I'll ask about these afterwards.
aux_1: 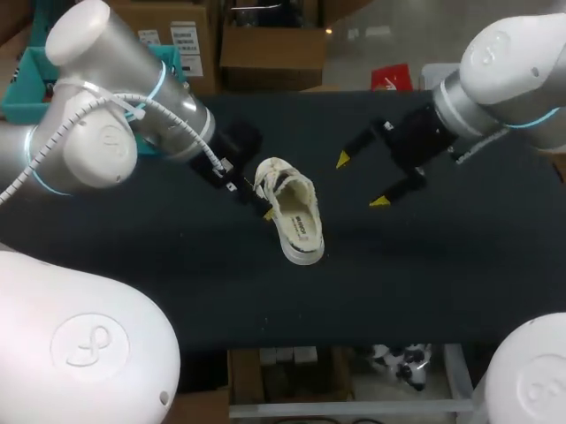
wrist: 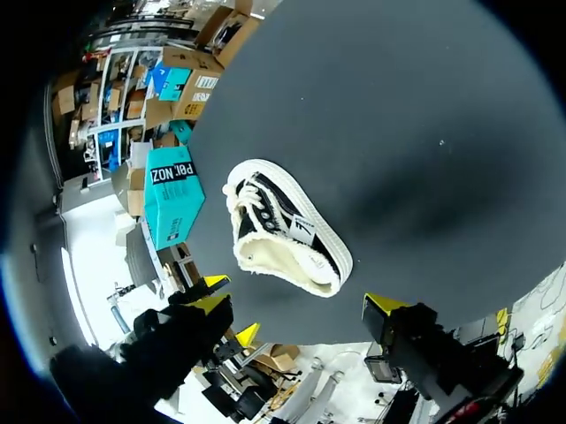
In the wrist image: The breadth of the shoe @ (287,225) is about 14.1 centimetres.
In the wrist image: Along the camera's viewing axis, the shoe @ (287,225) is 24.5 centimetres out.
